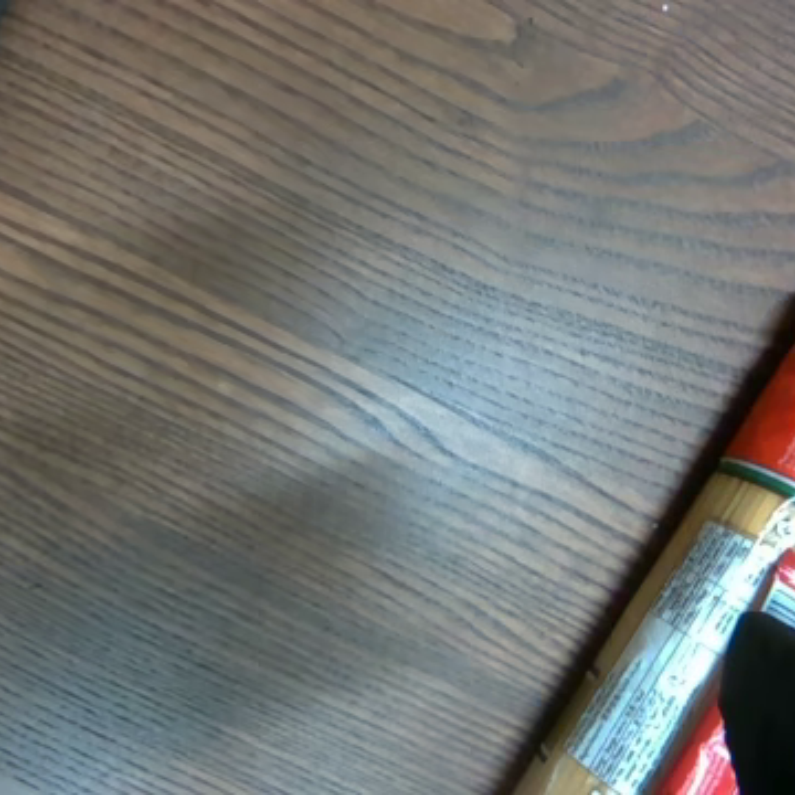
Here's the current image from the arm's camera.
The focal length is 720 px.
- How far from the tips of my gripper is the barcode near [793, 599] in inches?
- 6.5 inches.
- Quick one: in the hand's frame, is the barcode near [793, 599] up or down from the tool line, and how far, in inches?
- Down by 2.5 inches.
